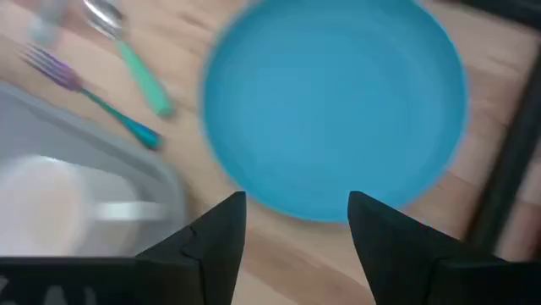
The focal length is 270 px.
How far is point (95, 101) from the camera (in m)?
0.331
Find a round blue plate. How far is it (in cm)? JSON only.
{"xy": [339, 101], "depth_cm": 30.6}
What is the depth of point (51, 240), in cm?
20.4
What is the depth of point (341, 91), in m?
0.308
